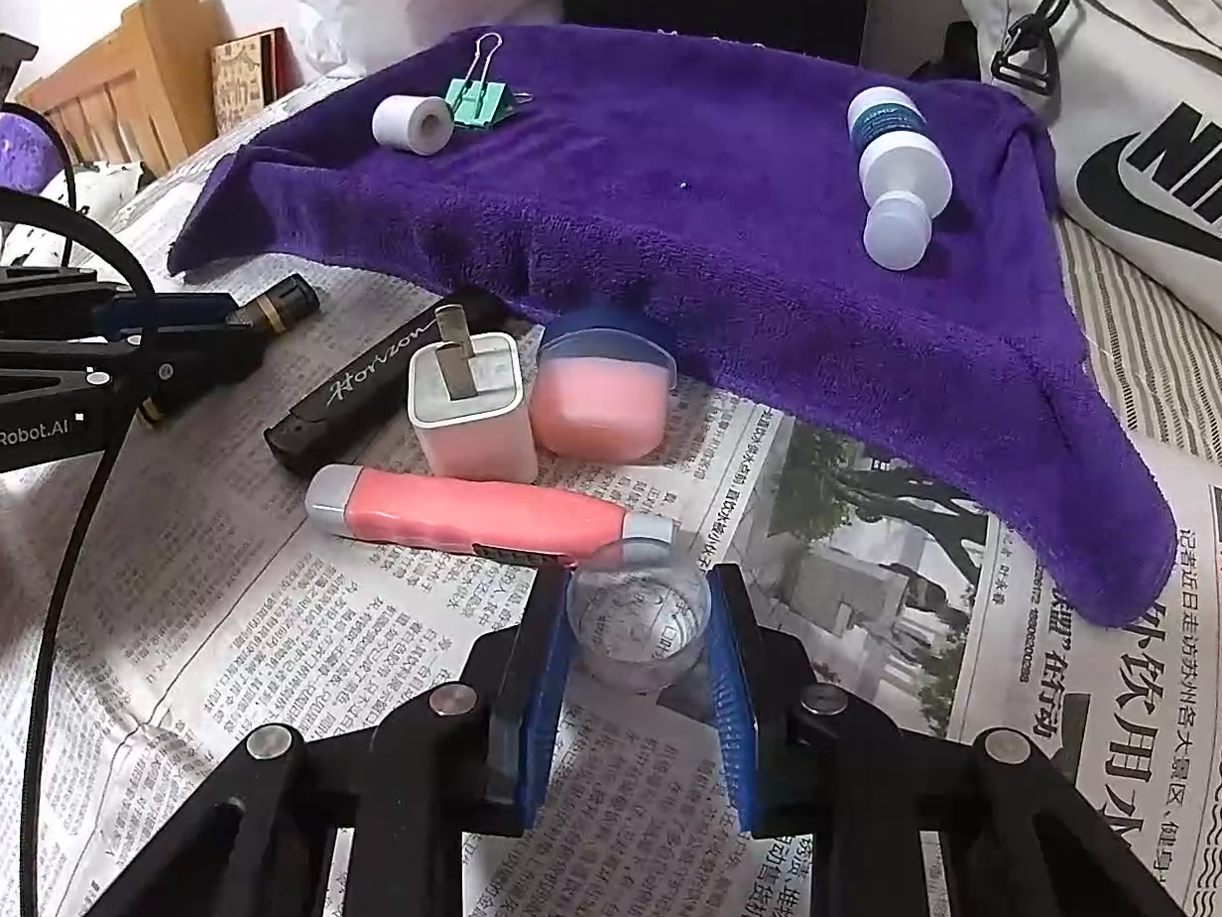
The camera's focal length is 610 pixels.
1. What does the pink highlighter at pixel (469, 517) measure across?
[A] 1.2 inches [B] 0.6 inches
B
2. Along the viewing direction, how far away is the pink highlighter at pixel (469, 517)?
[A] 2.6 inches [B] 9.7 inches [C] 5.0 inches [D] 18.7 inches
C
